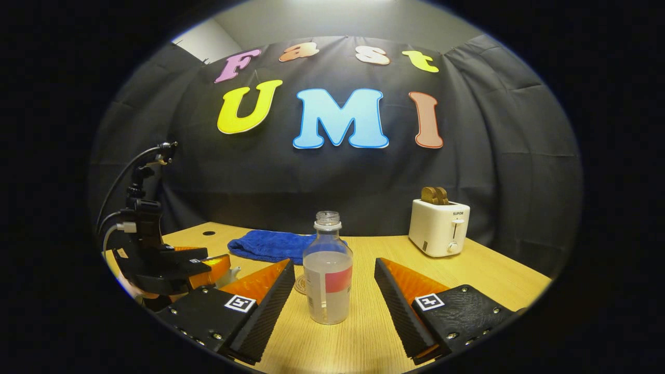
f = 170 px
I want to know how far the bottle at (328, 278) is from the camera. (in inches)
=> 6.1 in.
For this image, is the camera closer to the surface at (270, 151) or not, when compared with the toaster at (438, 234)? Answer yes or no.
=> No.
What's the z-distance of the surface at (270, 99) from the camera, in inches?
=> The camera is 20.8 in from the surface at (270, 99).
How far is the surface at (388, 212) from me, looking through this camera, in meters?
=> 0.566 m.
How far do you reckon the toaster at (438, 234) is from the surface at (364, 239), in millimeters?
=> 270 mm
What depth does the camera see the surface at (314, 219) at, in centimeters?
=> Somewhere near 58.1 cm.
